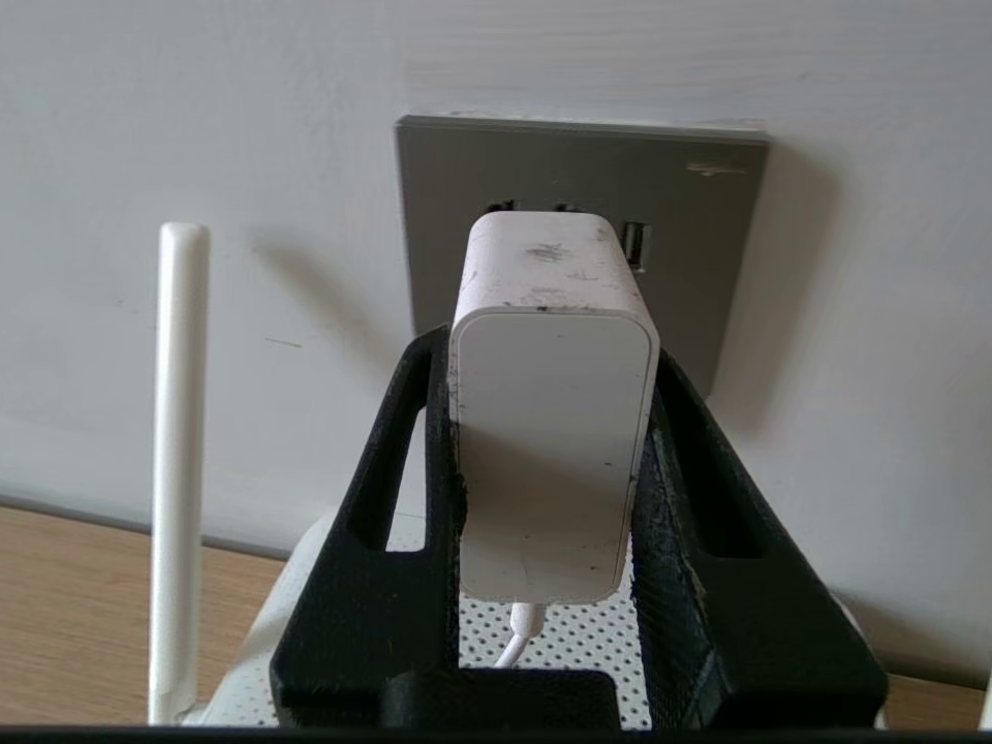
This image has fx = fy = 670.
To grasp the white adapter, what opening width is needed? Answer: 29 mm
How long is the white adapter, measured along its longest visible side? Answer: 71 mm
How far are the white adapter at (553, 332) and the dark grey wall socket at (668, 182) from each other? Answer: 72 mm
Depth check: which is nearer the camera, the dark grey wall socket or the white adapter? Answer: the white adapter
